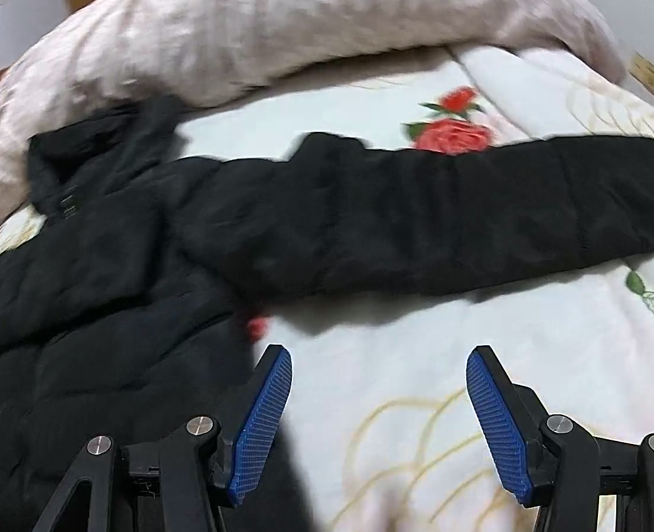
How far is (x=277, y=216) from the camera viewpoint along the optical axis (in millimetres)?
256

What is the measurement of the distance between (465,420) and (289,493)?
0.111 metres

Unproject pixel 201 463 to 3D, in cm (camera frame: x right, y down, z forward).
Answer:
(-2.8, 4.2, 6.7)

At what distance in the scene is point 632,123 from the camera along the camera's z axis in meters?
0.252

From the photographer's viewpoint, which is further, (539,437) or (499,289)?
(499,289)

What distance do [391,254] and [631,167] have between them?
214mm

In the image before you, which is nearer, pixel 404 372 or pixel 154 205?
pixel 404 372

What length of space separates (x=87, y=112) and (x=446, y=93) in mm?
590

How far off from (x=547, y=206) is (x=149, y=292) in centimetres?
31.8

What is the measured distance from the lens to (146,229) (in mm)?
302

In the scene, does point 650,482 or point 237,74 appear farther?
point 237,74

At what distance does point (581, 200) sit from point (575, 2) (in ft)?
1.312

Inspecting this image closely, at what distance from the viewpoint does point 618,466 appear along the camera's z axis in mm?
52

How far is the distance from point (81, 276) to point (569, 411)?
408mm

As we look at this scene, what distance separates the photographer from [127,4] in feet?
1.513

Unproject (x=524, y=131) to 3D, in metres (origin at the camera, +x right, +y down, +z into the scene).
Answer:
(0.197, -0.139, 0.313)

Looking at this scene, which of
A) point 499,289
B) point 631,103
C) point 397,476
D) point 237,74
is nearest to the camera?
point 397,476

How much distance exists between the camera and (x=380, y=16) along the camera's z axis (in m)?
0.400

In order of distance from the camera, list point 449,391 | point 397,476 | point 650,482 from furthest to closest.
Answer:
point 449,391
point 397,476
point 650,482

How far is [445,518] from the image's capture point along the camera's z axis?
162mm

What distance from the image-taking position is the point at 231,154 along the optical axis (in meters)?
0.436

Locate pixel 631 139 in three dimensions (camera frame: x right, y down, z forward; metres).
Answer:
(0.260, -0.112, 0.219)

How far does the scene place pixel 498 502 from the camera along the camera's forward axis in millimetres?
158
